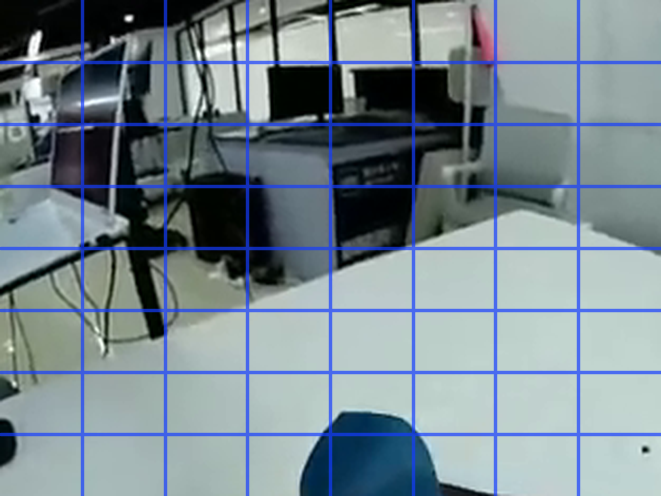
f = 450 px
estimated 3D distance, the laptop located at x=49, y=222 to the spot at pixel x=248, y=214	1.96 m.
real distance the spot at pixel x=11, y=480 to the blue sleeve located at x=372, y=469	0.37 m.
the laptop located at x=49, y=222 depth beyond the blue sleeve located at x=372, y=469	0.47 m.
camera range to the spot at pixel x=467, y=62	2.29 m.
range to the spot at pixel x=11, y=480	0.28 m.
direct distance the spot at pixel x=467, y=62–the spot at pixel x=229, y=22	4.24 m.
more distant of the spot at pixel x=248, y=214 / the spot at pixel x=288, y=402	The spot at pixel x=248, y=214.
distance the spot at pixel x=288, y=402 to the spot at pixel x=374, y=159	1.96 m.
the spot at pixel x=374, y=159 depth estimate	2.24 m.
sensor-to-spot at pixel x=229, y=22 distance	5.39 m.
